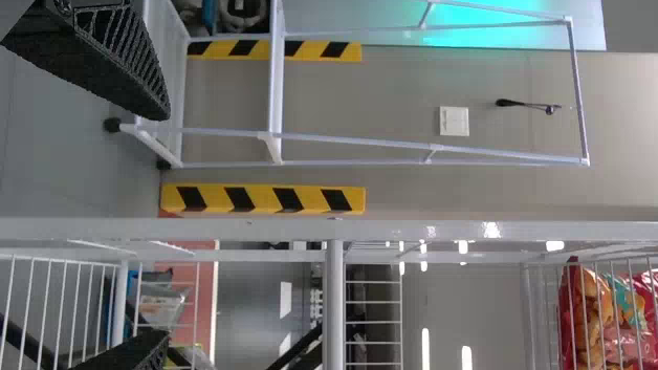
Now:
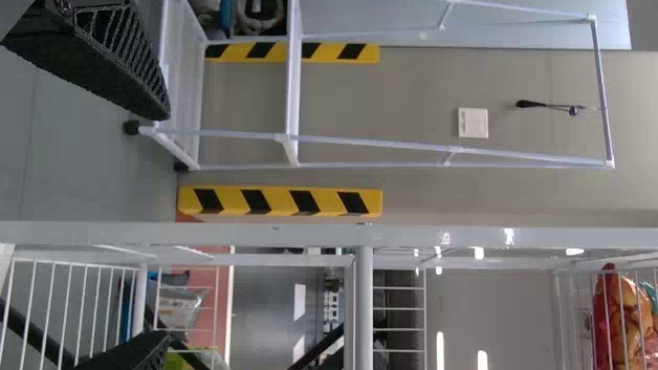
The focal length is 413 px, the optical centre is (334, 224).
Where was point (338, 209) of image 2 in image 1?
[322, 206]
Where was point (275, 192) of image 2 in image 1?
[258, 190]
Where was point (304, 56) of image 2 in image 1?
[287, 53]
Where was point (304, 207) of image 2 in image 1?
[288, 204]
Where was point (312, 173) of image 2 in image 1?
[295, 171]
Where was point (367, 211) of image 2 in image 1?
[350, 208]
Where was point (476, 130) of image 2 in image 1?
[457, 128]
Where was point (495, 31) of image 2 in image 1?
[475, 31]
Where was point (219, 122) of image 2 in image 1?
[202, 119]
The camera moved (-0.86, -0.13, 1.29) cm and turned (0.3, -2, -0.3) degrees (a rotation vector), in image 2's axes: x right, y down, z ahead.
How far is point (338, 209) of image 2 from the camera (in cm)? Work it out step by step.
Match in image 1: (322, 206)
Lens distortion: small
Without the rotation = (322, 206) rotated by (-0.3, 2, 0.3) degrees = (337, 208)
Shift in x = 337 - 338 = -1 px, too small to triangulate
Depth by eye ≈ 158.9 cm
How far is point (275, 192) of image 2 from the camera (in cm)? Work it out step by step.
Match in image 1: (258, 190)
Lens distortion: small
Without the rotation = (258, 190) rotated by (-0.3, 2, 0.3) degrees = (273, 192)
Shift in x = 273 - 275 = -2 px, too small to triangulate
Depth by eye ≈ 160.9 cm
